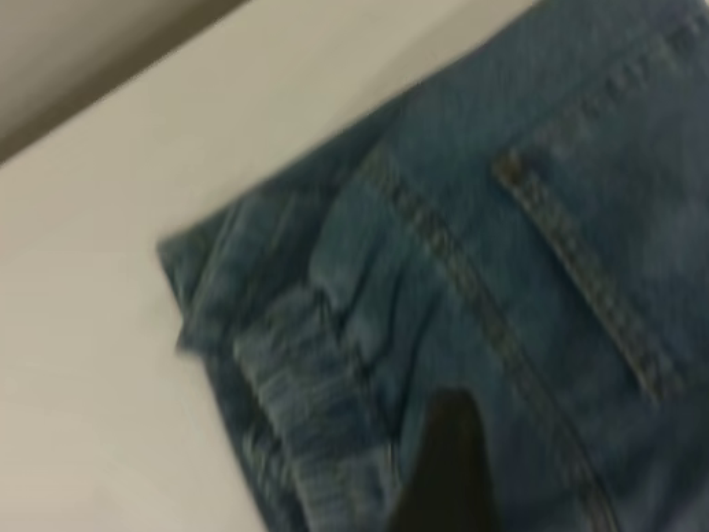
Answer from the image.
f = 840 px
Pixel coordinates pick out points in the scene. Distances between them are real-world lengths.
[INFO] Euclidean the point at 198,490–the point at 10,173: 18.2 cm
[INFO] the point at 10,173 observed depth: 42.2 cm
[INFO] estimated depth of the point at 96,188: 41.4 cm
